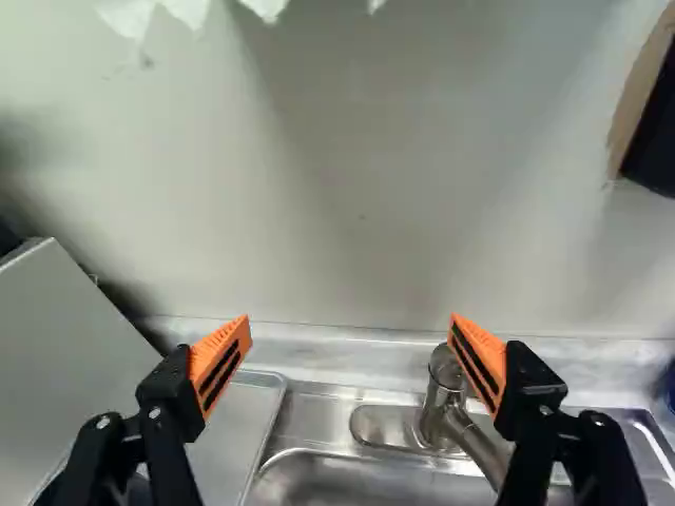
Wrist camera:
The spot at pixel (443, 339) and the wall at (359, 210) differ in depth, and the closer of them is the wall at (359, 210).
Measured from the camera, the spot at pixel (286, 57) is 21.7cm away.
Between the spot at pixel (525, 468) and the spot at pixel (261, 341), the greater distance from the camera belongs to the spot at pixel (261, 341).
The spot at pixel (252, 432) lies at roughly 39.8cm from the camera.
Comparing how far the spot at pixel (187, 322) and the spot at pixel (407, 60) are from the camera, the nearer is the spot at pixel (407, 60).
